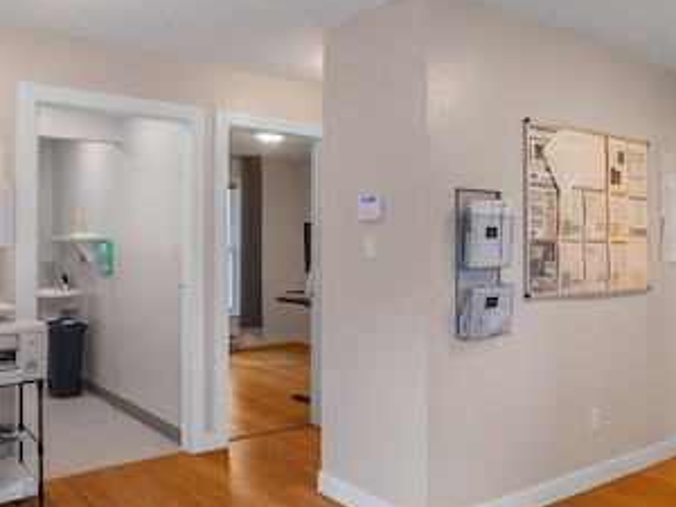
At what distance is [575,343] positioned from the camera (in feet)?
11.2

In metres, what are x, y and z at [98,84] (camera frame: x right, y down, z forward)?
(-1.35, -0.95, 3.42)

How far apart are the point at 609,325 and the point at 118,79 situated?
3.09m

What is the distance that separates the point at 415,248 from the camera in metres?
2.80

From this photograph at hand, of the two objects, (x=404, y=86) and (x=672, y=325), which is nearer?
(x=404, y=86)

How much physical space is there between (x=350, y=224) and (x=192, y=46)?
4.59 feet

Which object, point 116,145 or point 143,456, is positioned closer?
point 143,456

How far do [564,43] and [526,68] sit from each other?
0.37m

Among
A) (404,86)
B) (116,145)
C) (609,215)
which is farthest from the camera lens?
(116,145)

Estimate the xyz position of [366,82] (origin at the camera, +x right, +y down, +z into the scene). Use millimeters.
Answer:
(122, -825, 3054)

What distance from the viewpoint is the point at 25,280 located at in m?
3.14

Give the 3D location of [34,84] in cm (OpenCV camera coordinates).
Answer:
(-160, -89, 319)

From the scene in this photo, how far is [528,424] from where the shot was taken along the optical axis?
10.4ft

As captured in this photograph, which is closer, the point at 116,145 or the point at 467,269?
the point at 467,269

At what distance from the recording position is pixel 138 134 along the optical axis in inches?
176

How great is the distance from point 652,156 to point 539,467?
6.55 feet

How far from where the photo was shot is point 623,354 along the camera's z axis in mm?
3730

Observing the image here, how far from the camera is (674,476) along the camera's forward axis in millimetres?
3747

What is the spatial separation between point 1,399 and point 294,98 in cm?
260

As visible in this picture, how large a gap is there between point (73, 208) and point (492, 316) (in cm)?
424

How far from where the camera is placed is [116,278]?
16.0 feet

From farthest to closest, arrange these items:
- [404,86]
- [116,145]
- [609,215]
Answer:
[116,145], [609,215], [404,86]

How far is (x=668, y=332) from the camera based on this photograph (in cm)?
409
